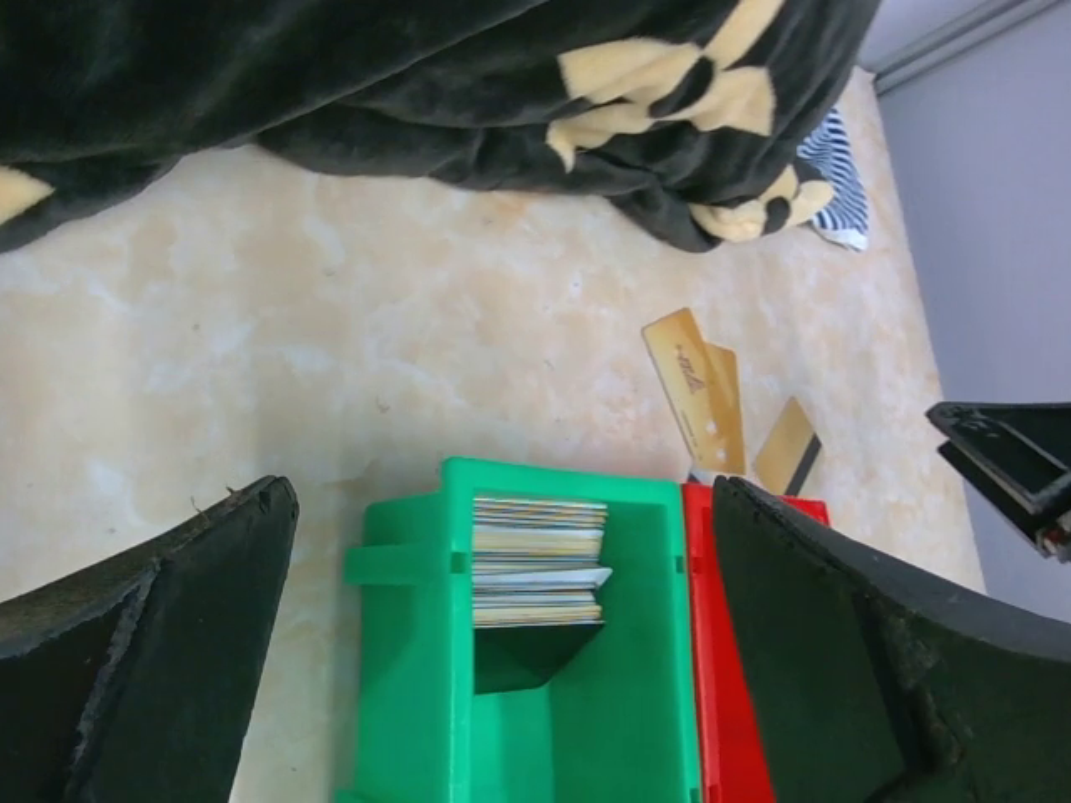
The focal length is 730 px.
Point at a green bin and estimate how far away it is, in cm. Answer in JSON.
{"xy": [584, 740], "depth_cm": 32.0}
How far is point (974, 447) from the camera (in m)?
0.400
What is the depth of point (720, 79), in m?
0.337
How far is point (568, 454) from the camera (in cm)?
38.1
